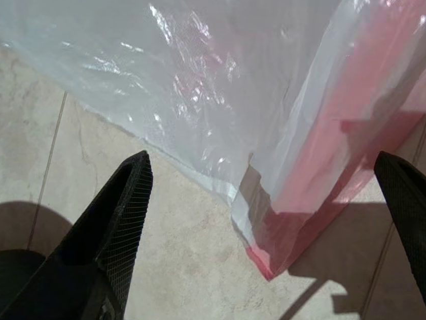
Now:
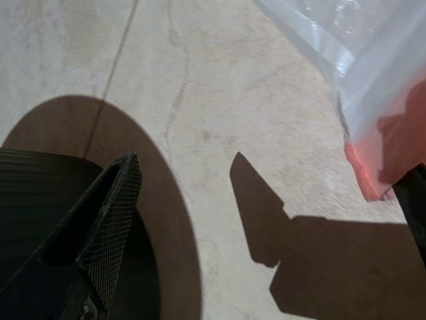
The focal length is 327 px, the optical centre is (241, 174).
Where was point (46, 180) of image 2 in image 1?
[0, 276]
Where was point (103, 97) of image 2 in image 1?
[39, 201]
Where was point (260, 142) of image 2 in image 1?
[150, 226]
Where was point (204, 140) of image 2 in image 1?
hidden
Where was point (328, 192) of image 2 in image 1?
[193, 254]
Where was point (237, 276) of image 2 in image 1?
[147, 319]
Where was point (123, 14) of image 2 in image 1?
[47, 141]
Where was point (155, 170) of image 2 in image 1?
hidden
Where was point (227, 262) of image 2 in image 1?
[140, 311]
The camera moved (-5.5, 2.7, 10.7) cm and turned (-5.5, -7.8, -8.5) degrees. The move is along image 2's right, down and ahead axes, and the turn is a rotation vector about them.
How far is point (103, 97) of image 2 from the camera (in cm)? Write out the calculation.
Match in image 1: (39, 201)
Lens distortion: small
Corrected for the turn = (39, 201) rotated by (5.5, 7.8, 8.5) degrees = (96, 144)
Shift in y = 144 - 97 = 47 px
Pixels from centre = 144 - 174 = -30 px
Depth = (focal length · move down - pixels from centre · move ahead) / shift = (327 · 2.7 - (-30) · 10.7) / 47 = (882.9 - (-321)) / 47 = 1203.9 / 47 = 25.6 cm
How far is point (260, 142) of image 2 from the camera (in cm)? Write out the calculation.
Match in image 1: (150, 226)
Lens distortion: small
Corrected for the turn = (150, 226) rotated by (5.5, 7.8, 8.5) degrees = (193, 183)
Shift in x = 193 - 260 = -67 px
Pixels from centre = 193 - 241 = -48 px
Depth = (focal length · move right - pixels from centre · move ahead) / shift = (327 · (-5.5) - (-48) · 10.7) / (-67) = (-1798.5 - (-513.6)) / (-67) = -1284.9 / (-67) = 19.2 cm
